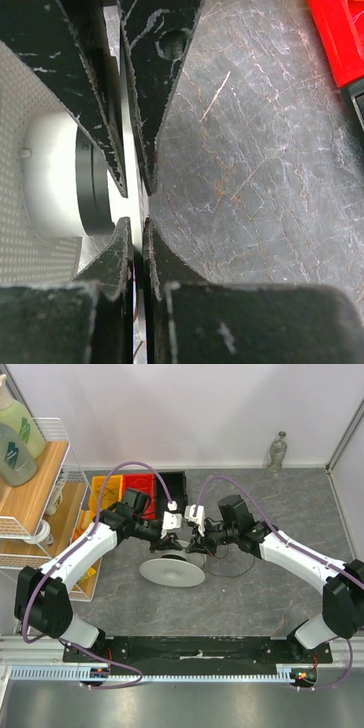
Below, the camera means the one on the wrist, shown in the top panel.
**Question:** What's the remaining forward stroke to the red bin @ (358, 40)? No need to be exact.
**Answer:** 21 centimeters more.

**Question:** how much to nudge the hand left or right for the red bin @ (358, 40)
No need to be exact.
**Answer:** 21 centimeters right.

